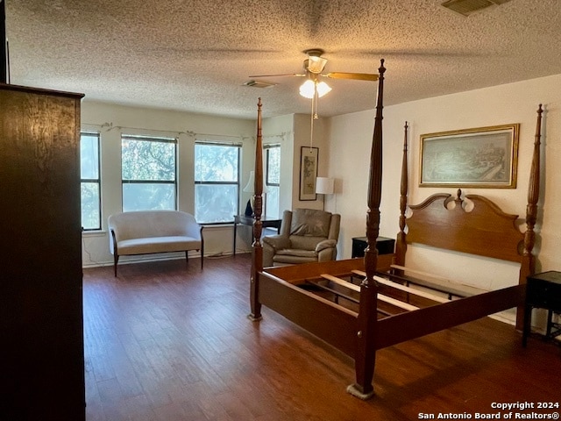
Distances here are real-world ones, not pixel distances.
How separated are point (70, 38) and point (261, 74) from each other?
1.56 m

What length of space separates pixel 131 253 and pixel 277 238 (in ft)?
6.50

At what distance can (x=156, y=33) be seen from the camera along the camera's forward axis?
2605 millimetres

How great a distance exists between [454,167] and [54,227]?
391cm

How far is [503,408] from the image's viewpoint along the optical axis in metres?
2.38

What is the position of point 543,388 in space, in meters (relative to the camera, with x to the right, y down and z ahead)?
(1.79, 1.21, 2.62)

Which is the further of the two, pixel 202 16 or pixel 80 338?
pixel 202 16

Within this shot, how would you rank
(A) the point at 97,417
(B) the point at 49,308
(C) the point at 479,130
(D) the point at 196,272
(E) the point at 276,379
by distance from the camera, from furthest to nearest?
(D) the point at 196,272, (C) the point at 479,130, (E) the point at 276,379, (A) the point at 97,417, (B) the point at 49,308

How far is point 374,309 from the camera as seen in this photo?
8.04 ft

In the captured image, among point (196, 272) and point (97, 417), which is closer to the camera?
point (97, 417)

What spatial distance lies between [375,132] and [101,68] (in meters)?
2.63

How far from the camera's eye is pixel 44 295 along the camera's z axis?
62.6 inches

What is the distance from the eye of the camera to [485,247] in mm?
3846

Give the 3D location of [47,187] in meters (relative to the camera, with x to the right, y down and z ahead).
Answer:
(-0.95, -0.09, 1.56)

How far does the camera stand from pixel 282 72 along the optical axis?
11.5ft

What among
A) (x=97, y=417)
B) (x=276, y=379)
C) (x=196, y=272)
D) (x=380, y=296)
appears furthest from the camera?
(x=196, y=272)

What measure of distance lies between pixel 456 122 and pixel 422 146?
1.56 feet

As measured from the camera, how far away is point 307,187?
612 centimetres

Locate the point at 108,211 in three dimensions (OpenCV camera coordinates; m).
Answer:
(-2.57, 0.02, 5.74)

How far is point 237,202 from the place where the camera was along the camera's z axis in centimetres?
689

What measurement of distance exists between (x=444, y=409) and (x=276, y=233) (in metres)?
4.45

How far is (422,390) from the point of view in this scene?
2559 mm

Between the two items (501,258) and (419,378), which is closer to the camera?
(419,378)
